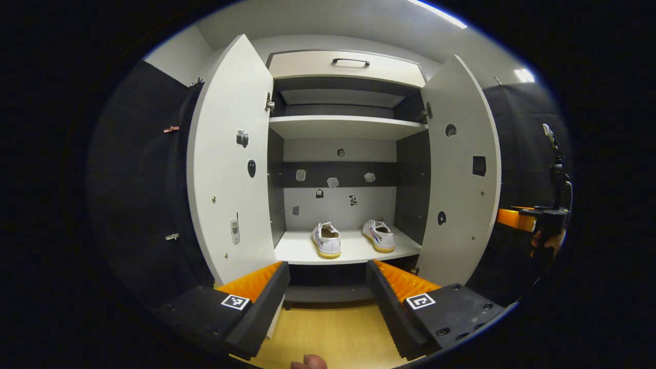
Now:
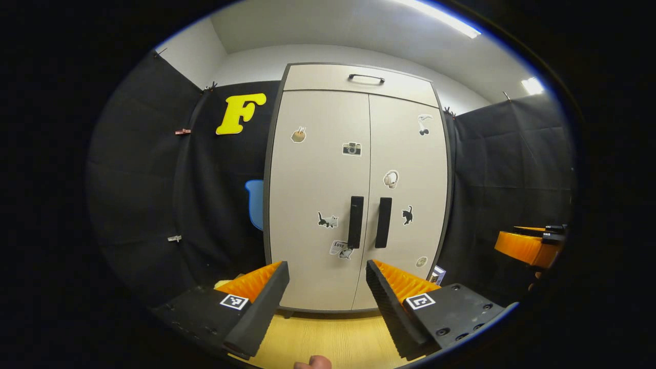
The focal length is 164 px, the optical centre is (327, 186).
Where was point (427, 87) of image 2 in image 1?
[414, 69]
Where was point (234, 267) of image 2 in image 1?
hidden
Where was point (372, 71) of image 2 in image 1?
[358, 55]
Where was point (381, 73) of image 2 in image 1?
[367, 57]
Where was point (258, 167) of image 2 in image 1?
hidden
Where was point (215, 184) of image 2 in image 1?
hidden
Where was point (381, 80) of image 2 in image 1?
[366, 63]
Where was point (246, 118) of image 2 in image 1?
hidden
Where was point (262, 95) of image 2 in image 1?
hidden
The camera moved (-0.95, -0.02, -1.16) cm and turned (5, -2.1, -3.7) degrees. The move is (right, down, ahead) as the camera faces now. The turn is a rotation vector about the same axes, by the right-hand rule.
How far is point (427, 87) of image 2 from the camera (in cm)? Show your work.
Match in image 1: (414, 69)
Lens distortion: too large to triangulate
Depth by eye ≈ 41.6 cm
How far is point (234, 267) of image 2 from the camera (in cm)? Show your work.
Match in image 1: hidden, so can't triangulate
Depth by eye ≈ 82.8 cm
